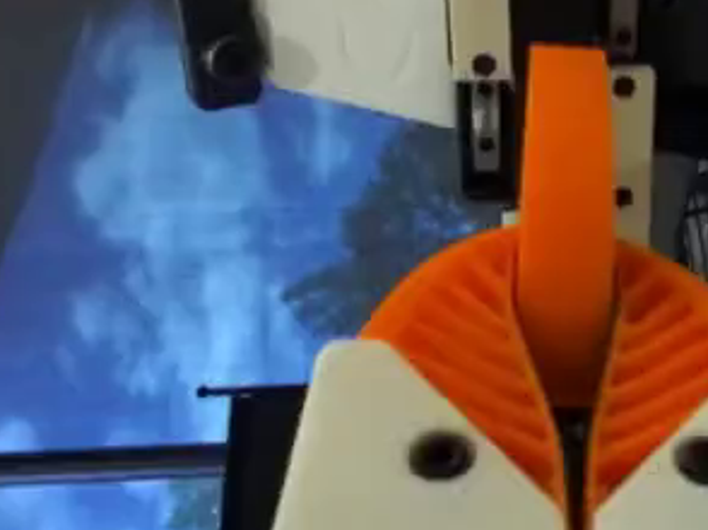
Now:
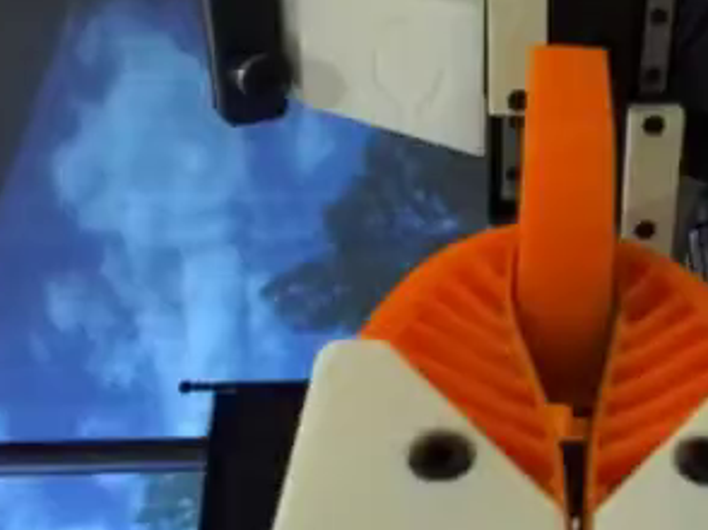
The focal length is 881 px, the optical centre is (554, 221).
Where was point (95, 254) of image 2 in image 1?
[117, 264]
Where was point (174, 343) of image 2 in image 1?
[196, 350]
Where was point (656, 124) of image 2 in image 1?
[626, 86]
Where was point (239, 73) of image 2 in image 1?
[209, 55]
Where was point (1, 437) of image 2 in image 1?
[31, 447]
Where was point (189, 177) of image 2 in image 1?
[206, 185]
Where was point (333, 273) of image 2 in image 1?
[352, 279]
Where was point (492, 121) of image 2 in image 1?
[459, 88]
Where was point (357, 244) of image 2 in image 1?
[374, 247]
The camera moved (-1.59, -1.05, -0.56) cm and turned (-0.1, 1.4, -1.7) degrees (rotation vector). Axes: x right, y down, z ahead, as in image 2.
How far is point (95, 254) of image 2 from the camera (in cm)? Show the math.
In image 1: (117, 264)
Lens distortion: small
Corrected for the turn = (117, 264) rotated by (0.1, -1.4, 1.7) degrees = (89, 250)
Disparity in x = 89 - 95 = -6 px, too small to triangulate
Depth ~ 232.4 cm
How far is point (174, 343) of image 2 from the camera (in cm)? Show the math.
In image 1: (196, 350)
Lens distortion: small
Corrected for the turn = (196, 350) rotated by (0.1, -1.4, 1.7) degrees = (167, 339)
Disparity in x = 167 - 174 = -7 px, too small to triangulate
Depth ~ 226.9 cm
